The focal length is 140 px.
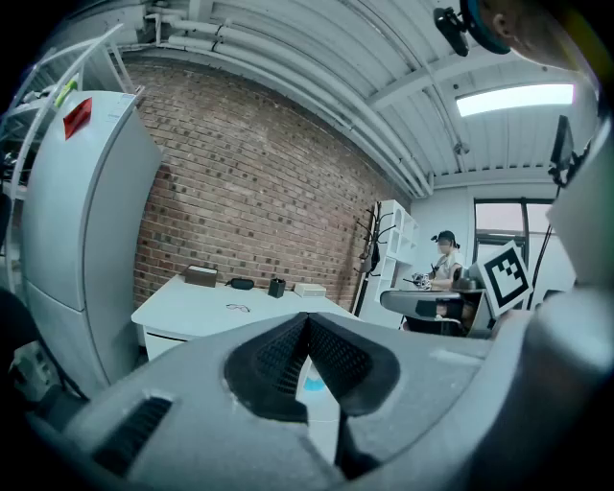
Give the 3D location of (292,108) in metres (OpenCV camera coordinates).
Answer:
(-0.148, -1.319, 1.127)

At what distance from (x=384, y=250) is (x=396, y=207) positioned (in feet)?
1.843

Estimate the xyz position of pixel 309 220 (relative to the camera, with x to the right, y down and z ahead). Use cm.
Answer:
(2.1, -20.1, 131.1)

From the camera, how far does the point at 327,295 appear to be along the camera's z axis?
1488 mm

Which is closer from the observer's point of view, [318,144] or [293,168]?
[293,168]

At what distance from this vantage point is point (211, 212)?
2.936 ft

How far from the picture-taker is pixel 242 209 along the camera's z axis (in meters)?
1.005

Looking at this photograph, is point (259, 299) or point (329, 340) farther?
point (259, 299)

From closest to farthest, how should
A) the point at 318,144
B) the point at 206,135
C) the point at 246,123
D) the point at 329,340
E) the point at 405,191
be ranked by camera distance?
the point at 329,340 → the point at 206,135 → the point at 246,123 → the point at 318,144 → the point at 405,191

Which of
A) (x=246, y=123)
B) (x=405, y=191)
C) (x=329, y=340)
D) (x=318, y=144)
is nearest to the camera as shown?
(x=329, y=340)

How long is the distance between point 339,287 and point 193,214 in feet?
4.996

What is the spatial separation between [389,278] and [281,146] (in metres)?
1.851

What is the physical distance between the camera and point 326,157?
136.9cm

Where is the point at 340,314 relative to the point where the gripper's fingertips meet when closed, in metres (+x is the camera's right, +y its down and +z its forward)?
(0.222, 0.451, 0.827)

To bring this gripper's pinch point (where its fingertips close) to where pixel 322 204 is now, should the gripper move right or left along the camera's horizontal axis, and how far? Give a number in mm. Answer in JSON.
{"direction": "right", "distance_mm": 145}

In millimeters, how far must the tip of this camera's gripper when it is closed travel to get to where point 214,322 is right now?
621

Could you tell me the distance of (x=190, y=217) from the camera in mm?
823

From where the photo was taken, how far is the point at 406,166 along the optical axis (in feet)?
5.795

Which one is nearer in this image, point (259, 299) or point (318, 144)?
point (259, 299)

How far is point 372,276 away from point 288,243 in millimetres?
1009

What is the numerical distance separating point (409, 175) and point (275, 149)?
1971 millimetres

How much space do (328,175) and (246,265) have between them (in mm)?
1146

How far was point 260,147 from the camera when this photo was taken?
1.026 meters

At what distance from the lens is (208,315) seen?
0.525 meters

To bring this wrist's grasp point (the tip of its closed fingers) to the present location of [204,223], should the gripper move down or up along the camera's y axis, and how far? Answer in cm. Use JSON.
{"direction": "up", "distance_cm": 17.9}

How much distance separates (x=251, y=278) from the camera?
1075 mm

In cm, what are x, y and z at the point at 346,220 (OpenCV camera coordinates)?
(44.0, -24.4, 156.3)
